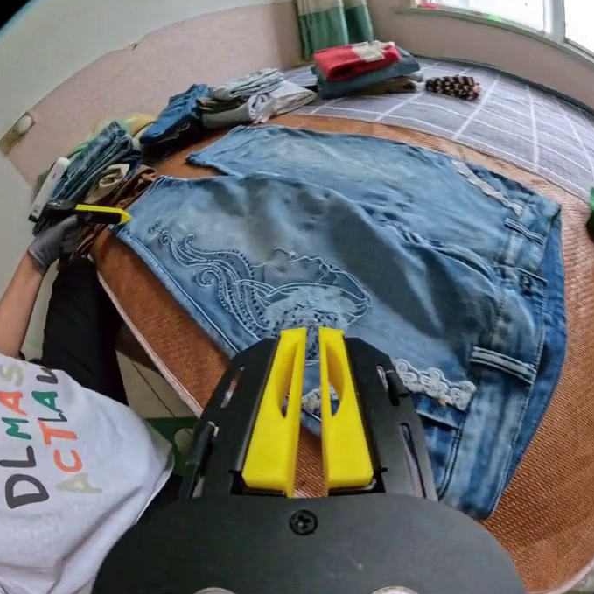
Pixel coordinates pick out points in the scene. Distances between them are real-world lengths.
measured distance the point at (x=280, y=230) to the point at (x=521, y=454)	50 centimeters
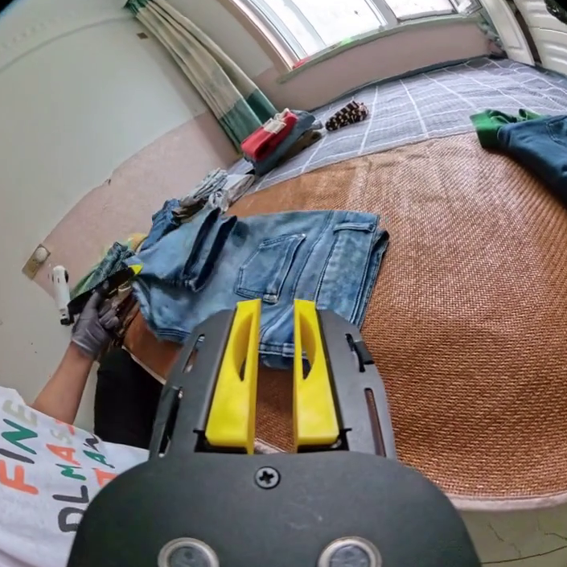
measured distance the point at (x=133, y=385) to the point at (x=305, y=162)	115 centimeters
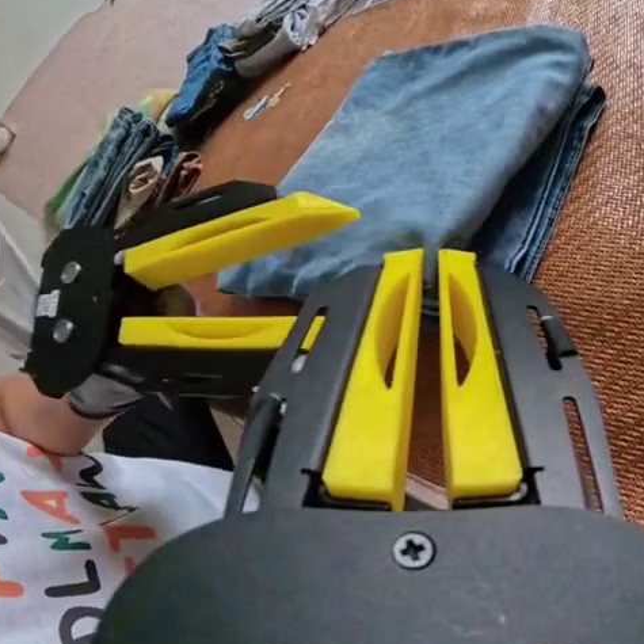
measured distance the point at (x=243, y=145) to the point at (x=529, y=19)	69 centimeters
